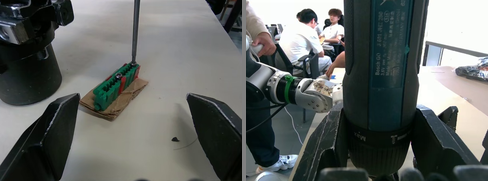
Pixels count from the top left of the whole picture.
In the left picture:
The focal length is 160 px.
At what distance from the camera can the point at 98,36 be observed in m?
0.186

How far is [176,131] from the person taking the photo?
0.098 metres

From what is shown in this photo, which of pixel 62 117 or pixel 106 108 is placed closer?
pixel 62 117

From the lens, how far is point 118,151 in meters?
0.088

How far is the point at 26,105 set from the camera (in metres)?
0.112

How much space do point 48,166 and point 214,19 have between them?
27.3 cm

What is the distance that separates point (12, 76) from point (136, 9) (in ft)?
0.270

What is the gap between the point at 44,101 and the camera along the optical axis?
0.115 meters

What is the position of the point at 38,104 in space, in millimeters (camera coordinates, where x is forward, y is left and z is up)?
(113, 59, -10)

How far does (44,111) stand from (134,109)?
0.058m

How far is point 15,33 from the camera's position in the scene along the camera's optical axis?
0.222 feet

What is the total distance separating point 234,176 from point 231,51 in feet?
0.488

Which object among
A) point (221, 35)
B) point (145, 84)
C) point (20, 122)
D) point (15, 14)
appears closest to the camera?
point (15, 14)

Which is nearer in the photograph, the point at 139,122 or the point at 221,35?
the point at 139,122

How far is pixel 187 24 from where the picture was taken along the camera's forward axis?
216 millimetres

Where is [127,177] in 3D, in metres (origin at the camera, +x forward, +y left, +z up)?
(0.079, -0.003, -0.043)

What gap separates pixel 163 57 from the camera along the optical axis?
0.155 metres
